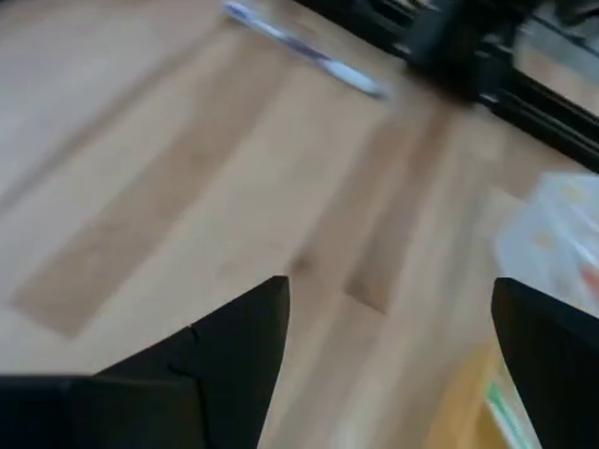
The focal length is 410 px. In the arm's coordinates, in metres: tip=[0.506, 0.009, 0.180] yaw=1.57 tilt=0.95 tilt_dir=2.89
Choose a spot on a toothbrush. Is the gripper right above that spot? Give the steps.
Toothbrush: pixel (273, 30)
Spot straight below the gripper: (271, 397)
Gap right in the image ≈ -0.039 m
Gap up in the image ≈ 0.351 m
Image right, in the arm's axes = (cos(yaw), sin(yaw)) = (cos(1.57), sin(1.57)) = (0.001, 1.000)
Image up, in the arm's axes = (-sin(yaw), cos(yaw)) = (-1.000, 0.001)
Move = gap right × image right + gap up × image up = -0.039 × (0.001, 1.000) + 0.351 × (-1.000, 0.001) = (-0.351, -0.039) m
Goal = tip + move = (0.506, 0.009) + (-0.351, -0.039) = (0.155, -0.030) m
Distance to move = √((-0.351)² + (-0.039)²) = 0.353 m
Lined up (within 0.02 m)? 0.353 ≥ 0.02, so no
